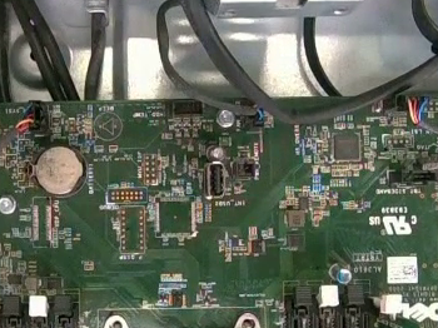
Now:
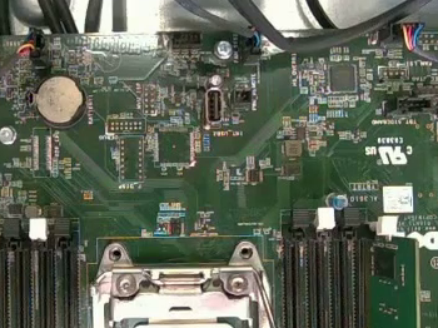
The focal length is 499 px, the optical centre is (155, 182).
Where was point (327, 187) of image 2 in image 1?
[330, 257]
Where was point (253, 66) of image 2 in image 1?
[256, 135]
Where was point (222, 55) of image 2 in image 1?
[224, 123]
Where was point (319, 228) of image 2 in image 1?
[323, 305]
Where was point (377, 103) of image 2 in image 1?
[381, 172]
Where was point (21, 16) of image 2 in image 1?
[21, 78]
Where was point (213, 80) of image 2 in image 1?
[215, 153]
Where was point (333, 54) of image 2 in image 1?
[337, 122]
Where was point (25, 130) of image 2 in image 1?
[25, 200]
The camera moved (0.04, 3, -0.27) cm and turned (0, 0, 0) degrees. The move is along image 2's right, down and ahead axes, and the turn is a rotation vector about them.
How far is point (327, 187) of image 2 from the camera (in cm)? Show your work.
Same point in image 1: (330, 257)
Lens distortion: small
Without the rotation = (330, 257) rotated by (0, 0, 0) degrees = (330, 257)
Shift in y = 257 − 187 = 70 px
Pixels from centre = 257 − 182 = 75 px
Depth = (focal length × move down − pixels from centre × move ahead) / shift = (499 × 3 − 75 × (-0.27)) / 70 = (1497 − (-20.25)) / 70 = 1517.25 / 70 = 21.7 cm
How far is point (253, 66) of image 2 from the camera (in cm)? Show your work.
Same point in image 1: (256, 135)
Lens distortion: small
Without the rotation = (256, 135) rotated by (0, 0, 0) degrees = (256, 135)
Shift in y = 135 − 66 = 69 px
Pixels from centre = 135 − 182 = -47 px
Depth = (focal length × move down − pixels from centre × move ahead) / shift = (499 × 3 − (-47) × (-0.27)) / 69 = (1497 − 12.69) / 69 = 1484.31 / 69 = 21.5 cm
